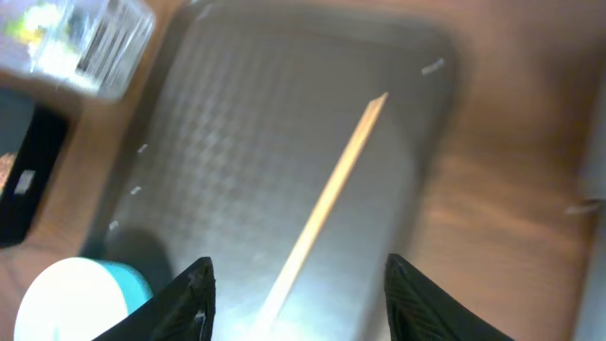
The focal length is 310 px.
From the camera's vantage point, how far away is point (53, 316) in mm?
297

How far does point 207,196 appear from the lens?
29.9 centimetres

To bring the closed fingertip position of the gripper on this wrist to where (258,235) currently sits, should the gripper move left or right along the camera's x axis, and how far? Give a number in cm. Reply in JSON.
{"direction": "left", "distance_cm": 3.7}

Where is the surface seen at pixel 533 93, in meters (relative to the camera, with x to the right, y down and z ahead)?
(0.185, -0.060, 0.241)

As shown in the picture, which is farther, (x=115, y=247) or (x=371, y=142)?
(x=115, y=247)

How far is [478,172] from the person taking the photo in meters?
0.242

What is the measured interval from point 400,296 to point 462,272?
179 mm

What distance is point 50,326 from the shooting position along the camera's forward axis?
294 millimetres

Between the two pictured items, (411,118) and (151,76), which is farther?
(151,76)

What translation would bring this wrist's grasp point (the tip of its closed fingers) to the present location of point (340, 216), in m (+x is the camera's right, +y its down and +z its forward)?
(0.034, 0.006, 0.168)

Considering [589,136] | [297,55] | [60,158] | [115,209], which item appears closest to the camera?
[589,136]

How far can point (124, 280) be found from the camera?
26.9cm

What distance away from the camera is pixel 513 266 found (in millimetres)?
226

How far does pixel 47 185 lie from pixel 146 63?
0.186 meters

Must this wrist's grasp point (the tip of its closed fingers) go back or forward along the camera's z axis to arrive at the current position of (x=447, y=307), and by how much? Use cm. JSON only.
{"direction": "back", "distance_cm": 2.8}

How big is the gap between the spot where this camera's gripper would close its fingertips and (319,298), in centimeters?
17.7

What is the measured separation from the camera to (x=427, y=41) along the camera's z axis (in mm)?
265

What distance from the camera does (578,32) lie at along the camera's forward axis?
24.0 centimetres

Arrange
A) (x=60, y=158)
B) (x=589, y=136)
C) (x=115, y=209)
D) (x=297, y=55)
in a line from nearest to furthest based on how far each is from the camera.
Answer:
(x=589, y=136) < (x=297, y=55) < (x=115, y=209) < (x=60, y=158)

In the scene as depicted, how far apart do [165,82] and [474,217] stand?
0.328 m

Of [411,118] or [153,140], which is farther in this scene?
[153,140]

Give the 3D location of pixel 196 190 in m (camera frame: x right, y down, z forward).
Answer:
(-0.102, 0.022, 0.303)

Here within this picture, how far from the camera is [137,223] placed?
0.315 meters

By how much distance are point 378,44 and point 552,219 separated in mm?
197

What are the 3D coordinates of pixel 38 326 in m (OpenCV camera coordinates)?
(-0.246, 0.148, 0.286)

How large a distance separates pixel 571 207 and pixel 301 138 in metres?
0.214

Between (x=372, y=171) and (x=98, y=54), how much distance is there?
29.0 centimetres
